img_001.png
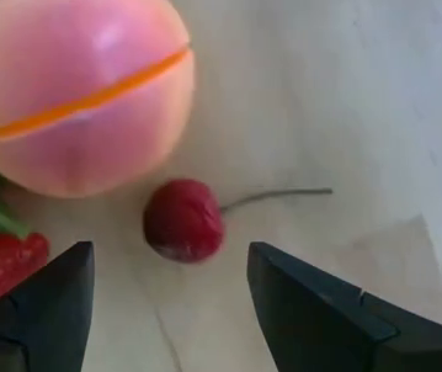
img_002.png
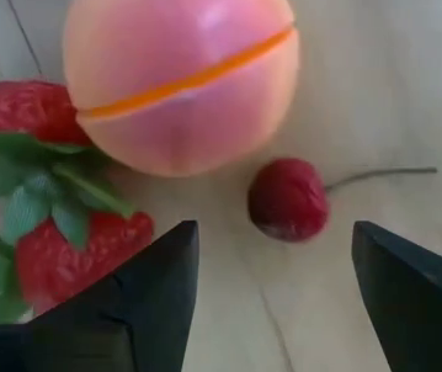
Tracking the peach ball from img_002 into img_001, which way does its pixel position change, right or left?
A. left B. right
A

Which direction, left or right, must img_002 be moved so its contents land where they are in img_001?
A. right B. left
B

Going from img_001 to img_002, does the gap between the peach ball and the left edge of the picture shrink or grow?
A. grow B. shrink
A

